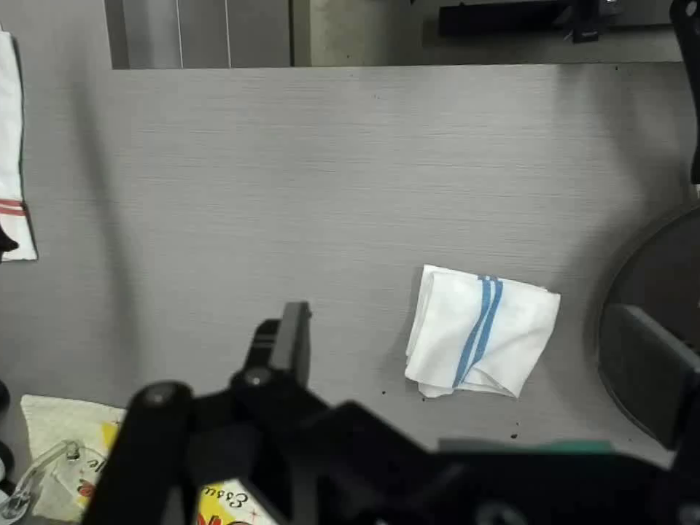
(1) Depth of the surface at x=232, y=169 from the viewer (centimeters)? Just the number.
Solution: 71
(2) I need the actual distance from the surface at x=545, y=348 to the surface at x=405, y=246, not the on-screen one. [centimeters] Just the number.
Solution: 22
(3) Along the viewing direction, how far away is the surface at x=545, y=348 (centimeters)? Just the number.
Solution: 67
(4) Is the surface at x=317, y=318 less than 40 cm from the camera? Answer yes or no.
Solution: no
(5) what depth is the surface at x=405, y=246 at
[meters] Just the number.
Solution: 0.68
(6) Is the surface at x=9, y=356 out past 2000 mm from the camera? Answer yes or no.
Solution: no
